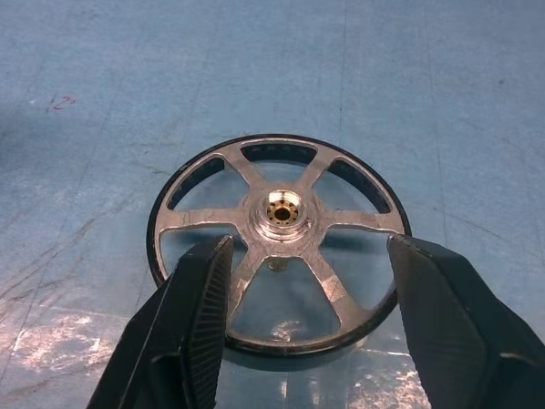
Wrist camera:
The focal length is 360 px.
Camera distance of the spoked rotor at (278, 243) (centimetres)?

13.0 cm.

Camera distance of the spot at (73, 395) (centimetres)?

12.2 cm.

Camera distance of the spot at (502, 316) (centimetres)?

6.5 cm.

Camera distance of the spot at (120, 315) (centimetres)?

13.6 cm.

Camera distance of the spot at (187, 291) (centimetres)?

7.2 cm.

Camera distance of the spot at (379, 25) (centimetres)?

24.5 cm.

